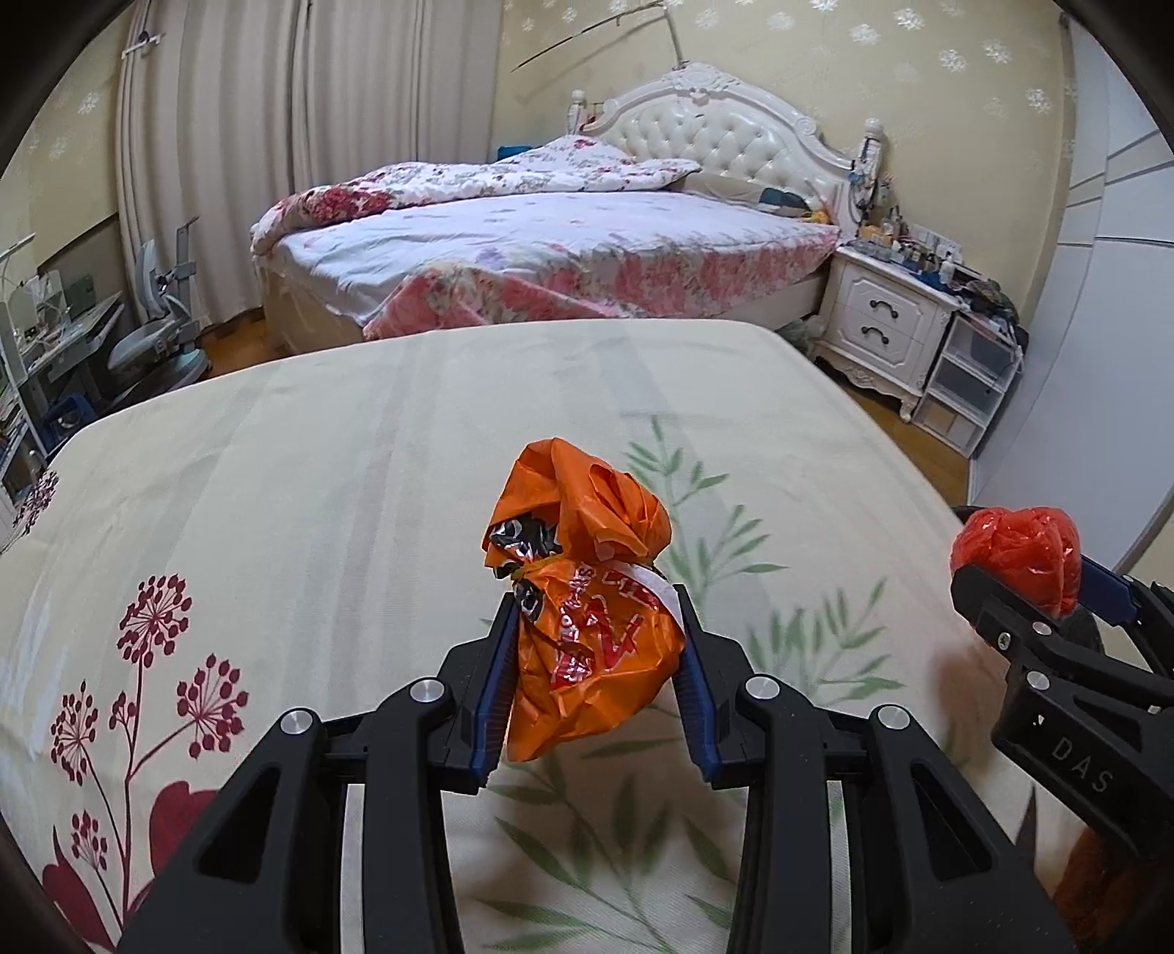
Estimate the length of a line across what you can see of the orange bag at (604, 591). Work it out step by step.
Physical span ~ 3.4 cm
Endpoints: (518, 602), (668, 584)
Span in the image = sqrt((668 - 518)**2 + (602 - 584)**2) = 151 px
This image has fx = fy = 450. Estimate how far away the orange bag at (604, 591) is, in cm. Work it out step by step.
Depth = focal length * physical span / span in the image = 450 * 3.4 / 151 = 10.1 cm
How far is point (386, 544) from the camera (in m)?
0.178
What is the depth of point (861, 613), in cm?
16.3
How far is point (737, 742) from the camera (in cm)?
6.5
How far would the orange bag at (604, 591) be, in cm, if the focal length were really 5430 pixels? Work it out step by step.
Depth = focal length * physical span / span in the image = 5430 * 3.4 / 151 = 122.3 cm
